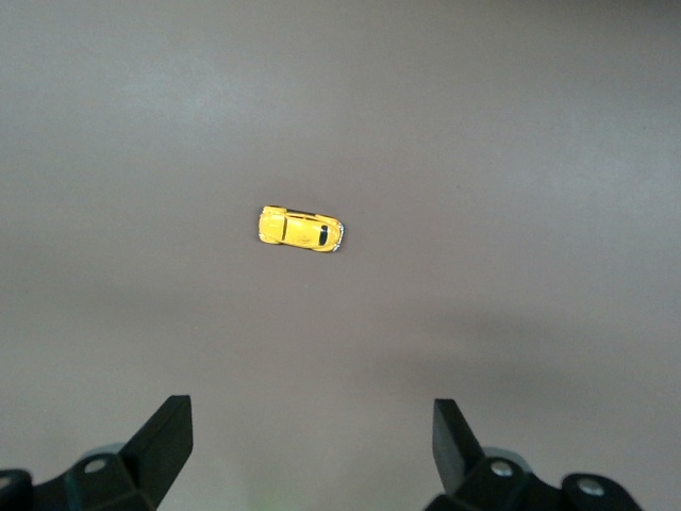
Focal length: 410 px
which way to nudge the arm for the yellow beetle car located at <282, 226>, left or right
Left
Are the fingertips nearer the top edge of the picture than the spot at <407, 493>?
Yes
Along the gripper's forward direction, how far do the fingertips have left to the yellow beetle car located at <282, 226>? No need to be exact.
Around 36 centimeters
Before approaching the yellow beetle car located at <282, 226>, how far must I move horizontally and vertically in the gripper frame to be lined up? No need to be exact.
Left by 6 centimeters and up by 6 centimeters
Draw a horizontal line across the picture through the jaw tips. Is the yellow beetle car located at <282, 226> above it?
Yes
